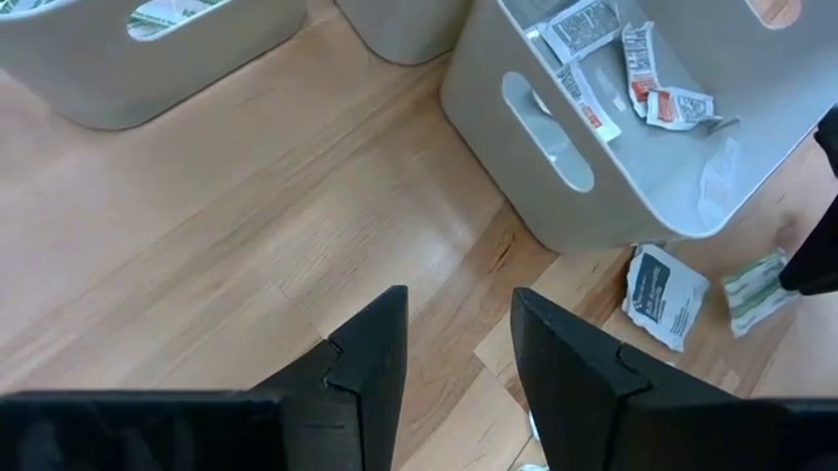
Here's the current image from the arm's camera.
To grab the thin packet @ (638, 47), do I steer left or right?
right
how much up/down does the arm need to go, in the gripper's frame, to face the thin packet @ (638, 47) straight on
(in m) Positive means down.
-0.079
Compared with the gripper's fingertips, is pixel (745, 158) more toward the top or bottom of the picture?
top
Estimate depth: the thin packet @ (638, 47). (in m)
0.274
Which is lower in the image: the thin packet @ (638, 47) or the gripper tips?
the gripper tips
